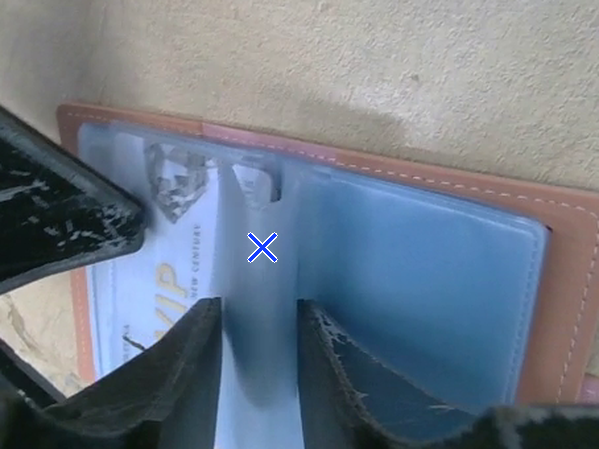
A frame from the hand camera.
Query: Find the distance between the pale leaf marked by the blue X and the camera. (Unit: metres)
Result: 0.139 m
